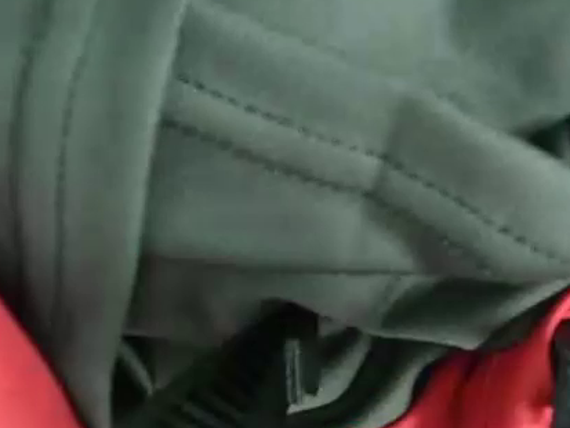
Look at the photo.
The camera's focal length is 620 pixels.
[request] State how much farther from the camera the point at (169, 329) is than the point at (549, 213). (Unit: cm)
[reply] 3.2
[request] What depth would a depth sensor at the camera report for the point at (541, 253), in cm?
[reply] 9.3
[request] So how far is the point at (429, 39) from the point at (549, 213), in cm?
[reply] 3.2
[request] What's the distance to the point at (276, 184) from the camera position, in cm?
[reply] 9.7
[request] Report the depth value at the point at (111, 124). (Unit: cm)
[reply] 9.2
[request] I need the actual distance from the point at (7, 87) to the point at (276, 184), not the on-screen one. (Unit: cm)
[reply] 4.0
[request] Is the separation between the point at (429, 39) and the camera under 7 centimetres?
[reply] nope
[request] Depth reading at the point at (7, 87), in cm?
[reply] 9.4
